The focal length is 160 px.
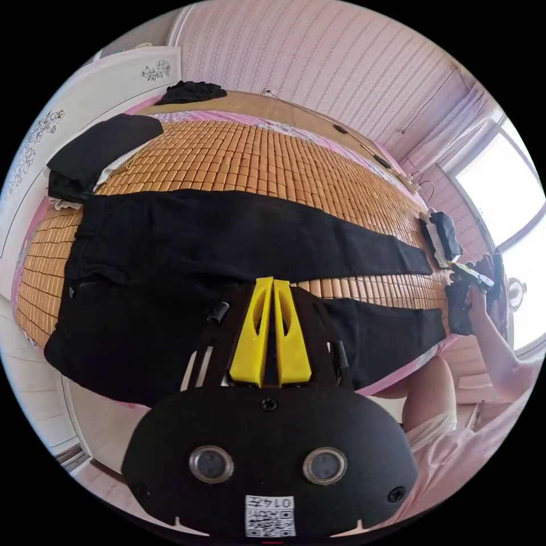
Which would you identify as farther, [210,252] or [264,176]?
[264,176]

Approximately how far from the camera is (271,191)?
362mm

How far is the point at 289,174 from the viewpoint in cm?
41.3

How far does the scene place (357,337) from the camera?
270mm

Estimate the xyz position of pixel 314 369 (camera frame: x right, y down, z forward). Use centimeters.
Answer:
(1.8, 4.0, 6.3)

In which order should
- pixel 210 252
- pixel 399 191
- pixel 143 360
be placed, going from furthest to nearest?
pixel 399 191 > pixel 210 252 > pixel 143 360

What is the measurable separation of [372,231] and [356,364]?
1.273 ft

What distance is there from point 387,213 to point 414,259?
0.219 meters

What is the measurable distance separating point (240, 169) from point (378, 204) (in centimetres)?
54.8

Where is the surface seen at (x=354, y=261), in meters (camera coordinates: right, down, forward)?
(0.184, -0.039, 0.343)

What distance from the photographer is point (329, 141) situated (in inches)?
26.62

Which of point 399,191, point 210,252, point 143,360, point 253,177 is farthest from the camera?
point 399,191

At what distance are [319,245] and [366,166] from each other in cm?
81.6

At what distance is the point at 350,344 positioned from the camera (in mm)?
260

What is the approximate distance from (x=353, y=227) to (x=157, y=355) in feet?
1.630

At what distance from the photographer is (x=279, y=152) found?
1.480ft

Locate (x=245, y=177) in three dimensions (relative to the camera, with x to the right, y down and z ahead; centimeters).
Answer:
(-7.4, -25.3, 35.1)

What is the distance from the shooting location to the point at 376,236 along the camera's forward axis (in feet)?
1.384

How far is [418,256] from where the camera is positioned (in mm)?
502

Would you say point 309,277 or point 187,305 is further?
point 309,277

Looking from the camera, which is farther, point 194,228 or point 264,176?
point 264,176

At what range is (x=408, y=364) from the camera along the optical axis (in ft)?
1.018

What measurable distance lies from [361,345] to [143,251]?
0.417 metres
